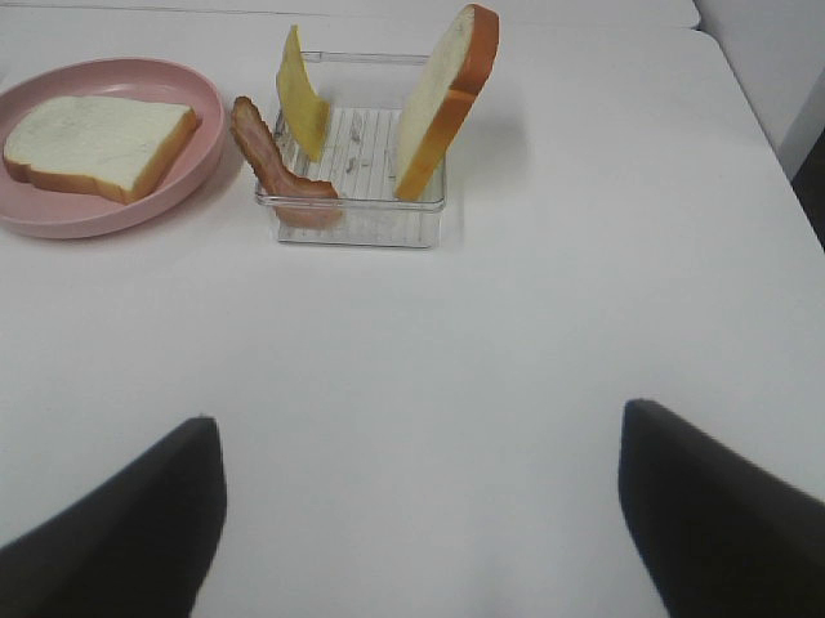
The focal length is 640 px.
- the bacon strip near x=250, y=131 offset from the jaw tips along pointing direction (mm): 347
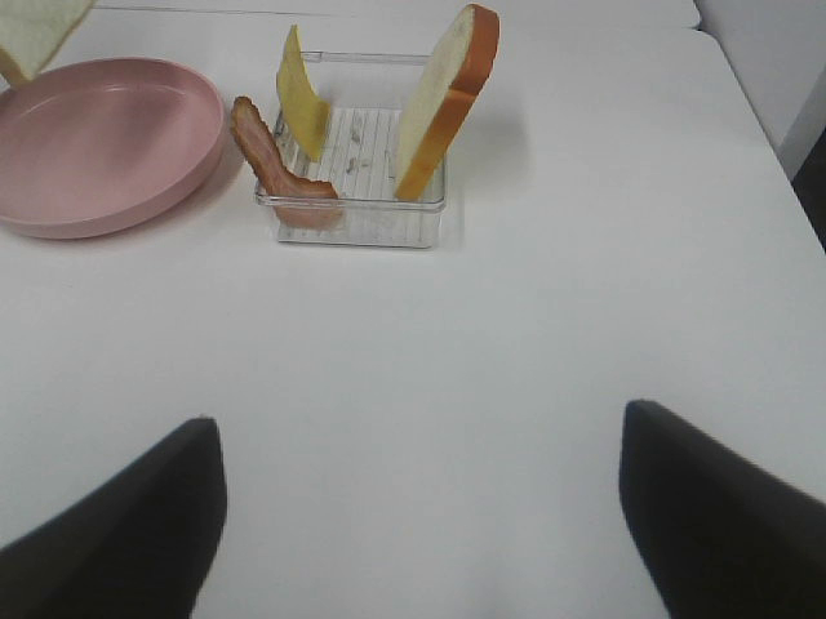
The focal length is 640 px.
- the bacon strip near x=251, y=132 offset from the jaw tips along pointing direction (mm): 347
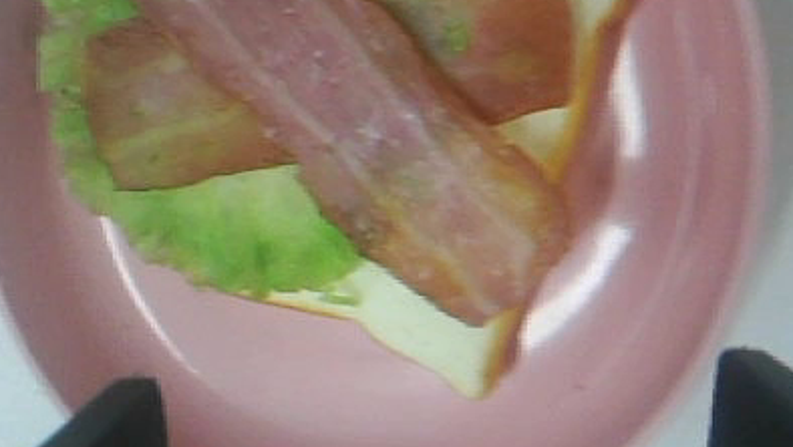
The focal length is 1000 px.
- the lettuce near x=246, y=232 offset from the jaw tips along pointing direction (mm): 135
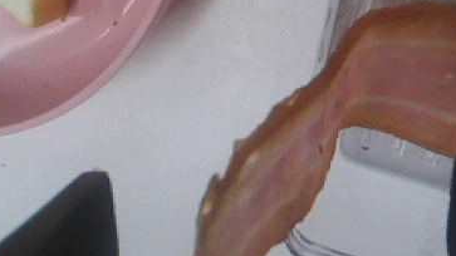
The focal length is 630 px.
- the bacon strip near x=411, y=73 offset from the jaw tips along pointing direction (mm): 73
